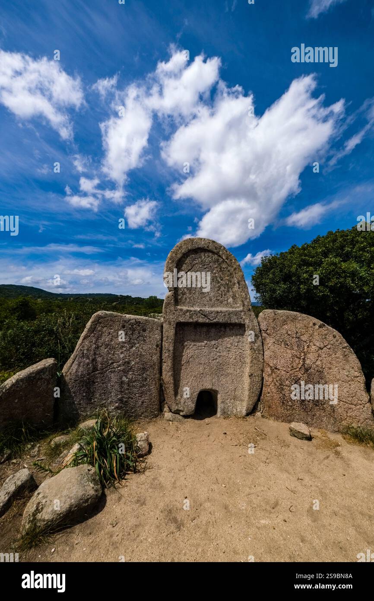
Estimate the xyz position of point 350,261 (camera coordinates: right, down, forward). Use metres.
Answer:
(4.59, -1.09, 6.68)

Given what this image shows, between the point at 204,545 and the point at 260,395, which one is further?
the point at 260,395

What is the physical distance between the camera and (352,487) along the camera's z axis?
353 centimetres

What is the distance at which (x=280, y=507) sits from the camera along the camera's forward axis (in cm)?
319

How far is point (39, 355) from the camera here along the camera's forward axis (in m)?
5.63

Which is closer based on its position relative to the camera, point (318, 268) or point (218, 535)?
point (218, 535)

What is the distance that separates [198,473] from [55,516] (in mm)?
1967

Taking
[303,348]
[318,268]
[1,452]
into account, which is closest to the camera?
[1,452]

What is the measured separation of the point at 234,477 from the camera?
3676mm

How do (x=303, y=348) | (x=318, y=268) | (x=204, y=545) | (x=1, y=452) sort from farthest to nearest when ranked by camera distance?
(x=318, y=268), (x=303, y=348), (x=1, y=452), (x=204, y=545)

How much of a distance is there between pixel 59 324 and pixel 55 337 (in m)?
0.36

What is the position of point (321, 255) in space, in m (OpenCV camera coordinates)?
(4.13, -1.38, 7.30)

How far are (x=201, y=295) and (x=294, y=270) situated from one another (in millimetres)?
3553

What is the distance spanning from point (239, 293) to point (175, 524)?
4.07 meters

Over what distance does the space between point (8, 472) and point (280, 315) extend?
5678 millimetres

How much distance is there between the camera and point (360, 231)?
7398 millimetres

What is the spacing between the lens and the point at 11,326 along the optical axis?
251 inches

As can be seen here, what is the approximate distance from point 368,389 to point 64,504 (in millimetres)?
7111

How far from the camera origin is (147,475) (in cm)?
366

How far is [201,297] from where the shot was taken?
536cm

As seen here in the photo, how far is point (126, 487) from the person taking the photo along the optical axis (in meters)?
3.41

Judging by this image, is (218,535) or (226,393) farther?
(226,393)

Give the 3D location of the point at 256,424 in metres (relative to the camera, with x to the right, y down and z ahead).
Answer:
(1.47, 2.62, 5.04)
